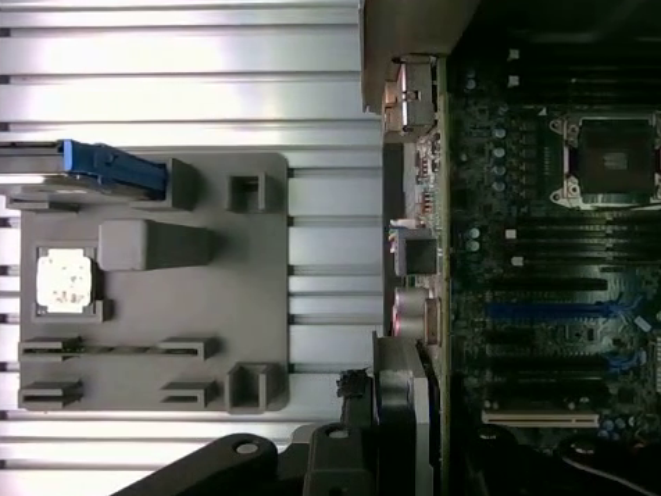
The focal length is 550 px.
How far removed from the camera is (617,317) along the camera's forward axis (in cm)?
40.7

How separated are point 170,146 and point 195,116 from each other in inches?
1.29

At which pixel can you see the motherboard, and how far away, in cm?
(624,310), 40.7 cm

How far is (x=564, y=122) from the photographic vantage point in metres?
0.409

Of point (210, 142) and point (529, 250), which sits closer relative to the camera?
point (529, 250)

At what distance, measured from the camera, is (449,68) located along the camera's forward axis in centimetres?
42.9

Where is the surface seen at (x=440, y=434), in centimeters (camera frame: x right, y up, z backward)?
(2.3, -3.9, -11.4)

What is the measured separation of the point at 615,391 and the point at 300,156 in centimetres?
31.0

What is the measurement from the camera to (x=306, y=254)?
0.450 meters

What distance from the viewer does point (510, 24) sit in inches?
15.06

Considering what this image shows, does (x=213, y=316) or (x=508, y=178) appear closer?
(x=508, y=178)

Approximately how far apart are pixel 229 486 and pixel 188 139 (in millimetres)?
400

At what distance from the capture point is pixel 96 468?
0.468 metres

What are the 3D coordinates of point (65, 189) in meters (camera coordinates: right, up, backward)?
(-0.159, 0.035, -0.339)

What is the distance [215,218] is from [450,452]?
36.4 cm

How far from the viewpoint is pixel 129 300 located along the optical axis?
0.458m

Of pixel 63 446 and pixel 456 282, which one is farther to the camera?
pixel 63 446

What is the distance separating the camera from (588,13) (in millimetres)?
353
